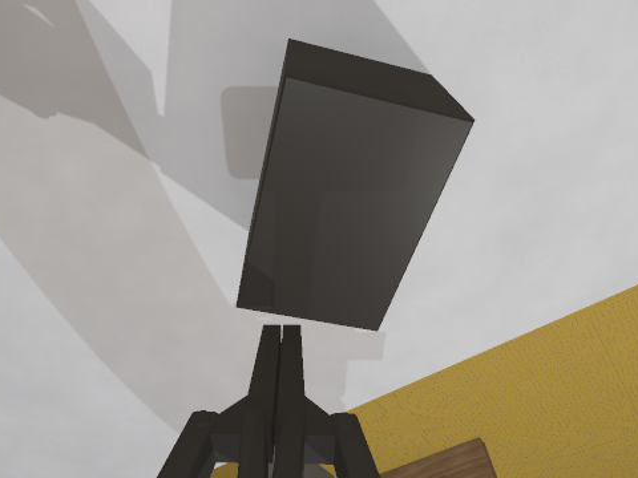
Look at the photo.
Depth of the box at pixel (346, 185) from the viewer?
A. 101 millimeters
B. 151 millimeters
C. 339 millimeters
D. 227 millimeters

B

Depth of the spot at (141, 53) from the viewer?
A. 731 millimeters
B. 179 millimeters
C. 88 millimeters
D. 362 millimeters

B

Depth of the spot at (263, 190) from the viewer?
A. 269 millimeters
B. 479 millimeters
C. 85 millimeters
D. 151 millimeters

D

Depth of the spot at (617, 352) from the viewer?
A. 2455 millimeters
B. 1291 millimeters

B

